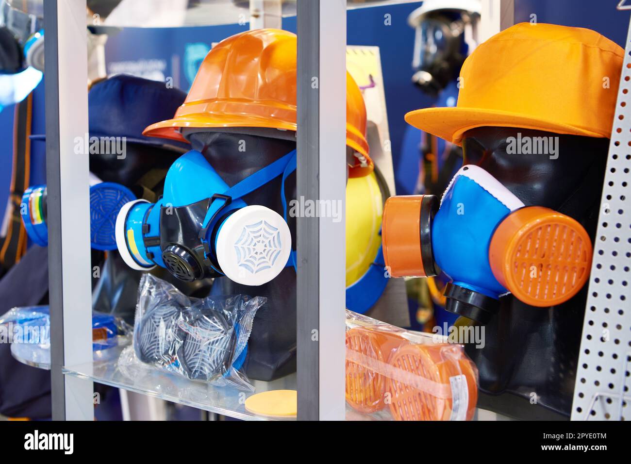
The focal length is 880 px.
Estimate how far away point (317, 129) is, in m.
0.824
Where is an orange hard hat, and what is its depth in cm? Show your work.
Pixel: (258, 91)
Endpoints: (193, 82), (364, 110)
Apparent size = √((364 − 193)² + (110 − 82)²) = 173 px
Physical size ≈ 19.4 cm
Depth = focal length × physical size ÷ apparent size = 880 × 19.4 ÷ 173 = 98.7 cm
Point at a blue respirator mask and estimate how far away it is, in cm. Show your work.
Pixel: (486, 246)
Endpoints: (384, 223), (589, 267)
Apparent size = √((589 − 384)² + (267 − 223)²) = 210 px
Physical size ≈ 20.8 cm
Depth = focal length × physical size ÷ apparent size = 880 × 20.8 ÷ 210 = 87.2 cm
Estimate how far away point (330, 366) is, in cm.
84.2
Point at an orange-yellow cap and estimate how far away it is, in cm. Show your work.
Pixel: (534, 85)
Endpoints: (405, 115), (621, 66)
Apparent size = √((621 − 405)² + (115 − 66)²) = 221 px
Physical size ≈ 21.9 cm
Depth = focal length × physical size ÷ apparent size = 880 × 21.9 ÷ 221 = 87.2 cm
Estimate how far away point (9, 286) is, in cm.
147.2
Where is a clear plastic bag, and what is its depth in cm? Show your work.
Pixel: (193, 333)
Endpoints: (136, 317), (246, 348)
Apparent size = √((246 − 136)² + (348 − 317)²) = 114 px
Physical size ≈ 13.1 cm
Depth = focal length × physical size ÷ apparent size = 880 × 13.1 ÷ 114 = 101.1 cm
